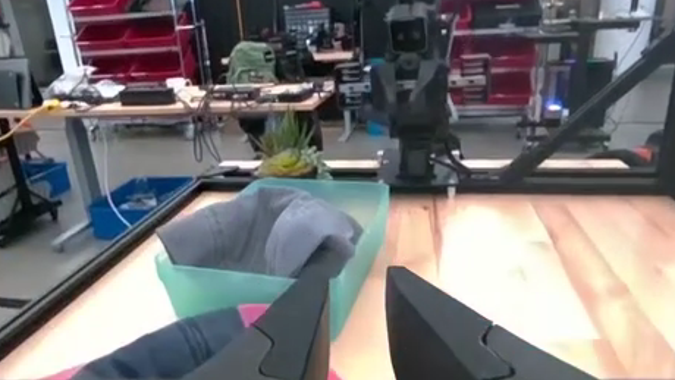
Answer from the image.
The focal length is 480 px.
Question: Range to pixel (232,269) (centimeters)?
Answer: Somewhere near 45.9 cm.

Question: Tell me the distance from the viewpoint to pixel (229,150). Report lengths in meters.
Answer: The depth is 3.436 m.

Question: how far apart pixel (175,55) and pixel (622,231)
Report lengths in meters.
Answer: I'd say 4.016 m.

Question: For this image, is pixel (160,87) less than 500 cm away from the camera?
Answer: Yes

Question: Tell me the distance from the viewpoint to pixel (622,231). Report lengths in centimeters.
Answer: It's about 60.6 cm away.

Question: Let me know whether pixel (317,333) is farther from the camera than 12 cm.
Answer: No

